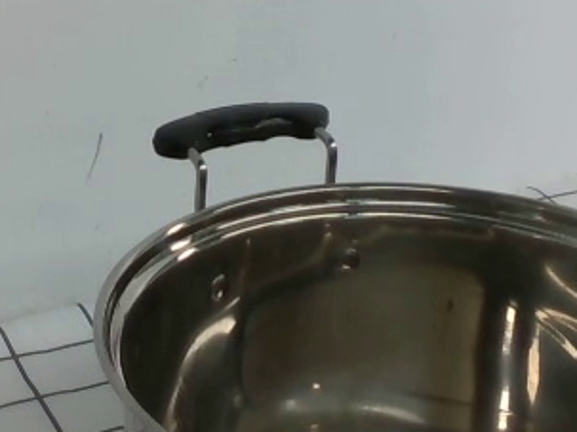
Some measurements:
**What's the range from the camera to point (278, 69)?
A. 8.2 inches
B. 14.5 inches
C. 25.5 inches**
C

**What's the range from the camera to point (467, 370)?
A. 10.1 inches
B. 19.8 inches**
B

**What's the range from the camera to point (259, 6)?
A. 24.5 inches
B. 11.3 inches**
A

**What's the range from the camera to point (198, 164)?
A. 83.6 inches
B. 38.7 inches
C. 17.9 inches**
C

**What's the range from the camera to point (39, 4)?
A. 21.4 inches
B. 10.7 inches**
A

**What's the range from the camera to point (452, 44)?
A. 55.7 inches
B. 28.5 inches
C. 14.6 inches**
B

